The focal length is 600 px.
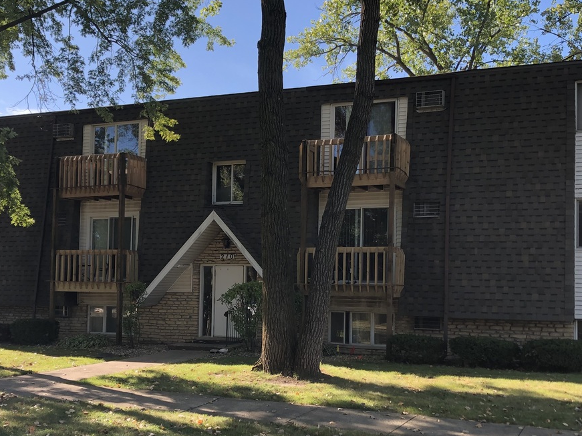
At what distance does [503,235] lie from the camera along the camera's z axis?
15065 millimetres

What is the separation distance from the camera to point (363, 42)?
459 inches

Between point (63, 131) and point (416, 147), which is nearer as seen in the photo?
point (416, 147)

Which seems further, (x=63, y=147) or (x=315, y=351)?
(x=63, y=147)

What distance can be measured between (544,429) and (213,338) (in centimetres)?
1194

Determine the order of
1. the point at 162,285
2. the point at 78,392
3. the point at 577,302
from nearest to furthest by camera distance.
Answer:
the point at 78,392 → the point at 577,302 → the point at 162,285

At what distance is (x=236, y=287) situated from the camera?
1517 centimetres

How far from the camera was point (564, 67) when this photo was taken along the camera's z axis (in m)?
15.4

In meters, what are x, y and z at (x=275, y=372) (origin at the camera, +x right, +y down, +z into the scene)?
(-0.29, 2.96, 11.14)

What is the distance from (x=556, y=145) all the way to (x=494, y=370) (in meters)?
5.88

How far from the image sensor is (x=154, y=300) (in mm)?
18314

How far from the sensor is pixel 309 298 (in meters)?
11.3

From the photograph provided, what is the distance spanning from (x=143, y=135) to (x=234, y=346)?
7.65 meters

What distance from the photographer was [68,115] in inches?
806

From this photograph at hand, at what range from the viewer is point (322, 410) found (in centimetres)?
849

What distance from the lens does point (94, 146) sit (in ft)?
66.0

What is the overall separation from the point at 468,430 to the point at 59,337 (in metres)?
15.1

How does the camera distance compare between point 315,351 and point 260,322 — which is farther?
point 260,322

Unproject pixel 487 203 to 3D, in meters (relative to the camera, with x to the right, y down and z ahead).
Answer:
(5.05, -0.36, 15.38)

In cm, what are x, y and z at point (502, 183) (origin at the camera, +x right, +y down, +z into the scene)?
(542, -87, 1536)

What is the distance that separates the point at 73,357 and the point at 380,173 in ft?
29.7

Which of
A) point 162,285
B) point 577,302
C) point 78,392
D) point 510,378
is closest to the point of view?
point 78,392

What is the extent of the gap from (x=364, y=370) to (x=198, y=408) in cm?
490
